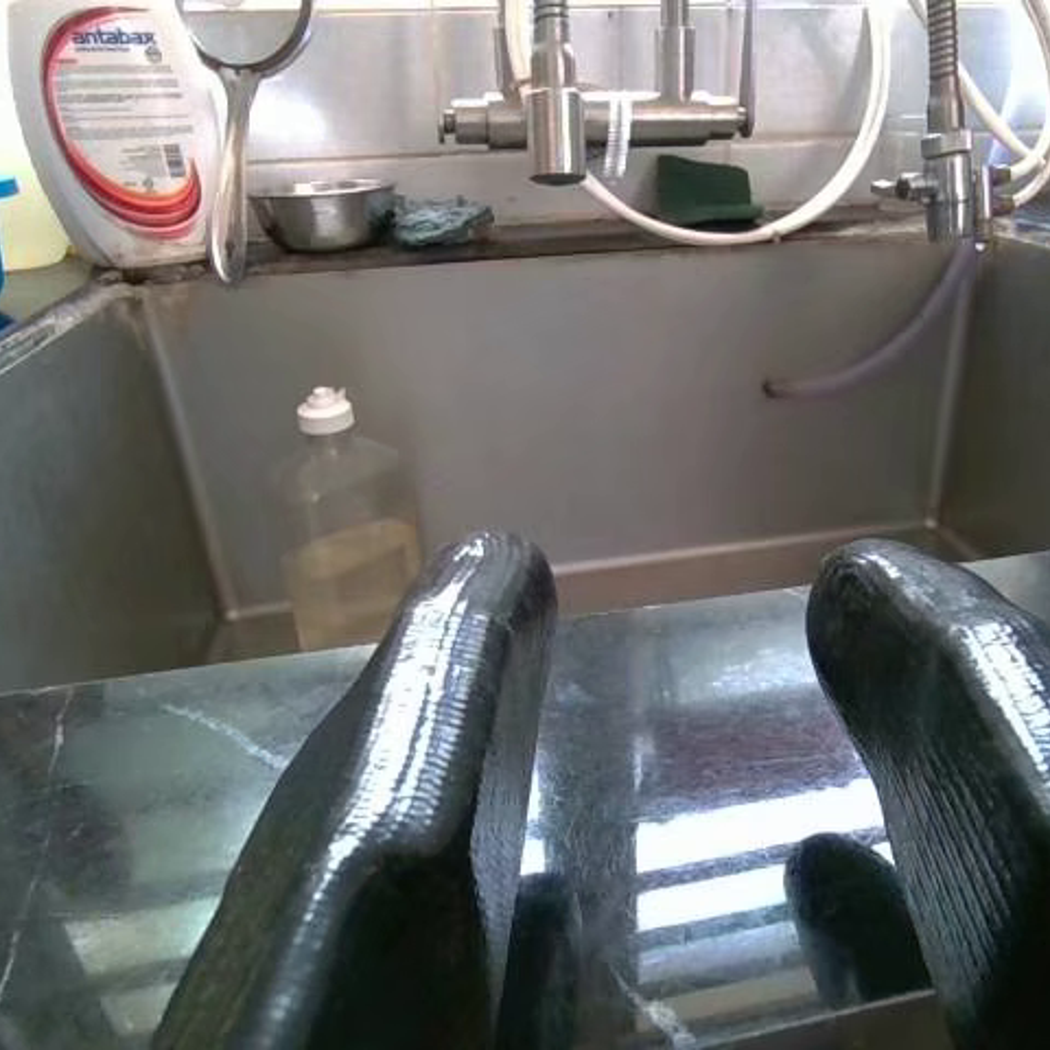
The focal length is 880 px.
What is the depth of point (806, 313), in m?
0.576
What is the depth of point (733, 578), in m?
0.605
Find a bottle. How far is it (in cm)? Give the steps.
Location: (351, 567)
Edge pixels: (292, 521), (414, 505)
Apparent size = √((414 - 292)² + (521 - 505)²) = 123 px
Physical size ≈ 6.9 cm
Distance = focal length · physical size / apparent size = 880 · 6.9 / 123 = 49.4 cm
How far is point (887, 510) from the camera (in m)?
0.653
